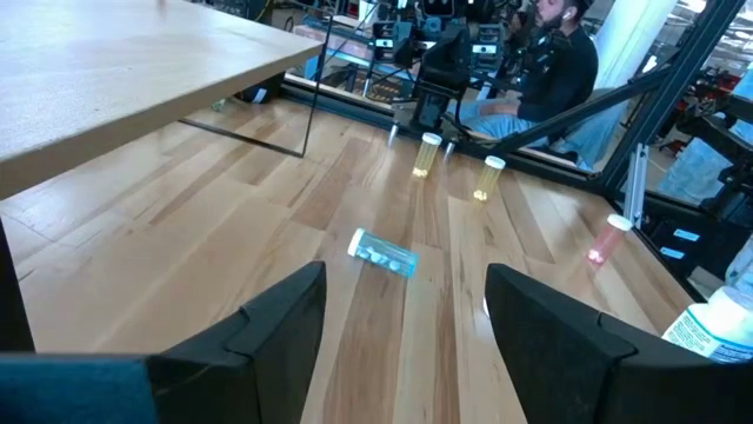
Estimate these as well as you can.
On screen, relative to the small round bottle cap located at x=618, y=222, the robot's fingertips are lower.
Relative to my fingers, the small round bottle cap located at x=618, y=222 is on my right.
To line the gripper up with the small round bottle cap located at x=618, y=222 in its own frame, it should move 0.277 m to the right and 0.108 m down.
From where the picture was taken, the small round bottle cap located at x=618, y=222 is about 0.456 m away.
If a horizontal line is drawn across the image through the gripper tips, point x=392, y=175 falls above it.
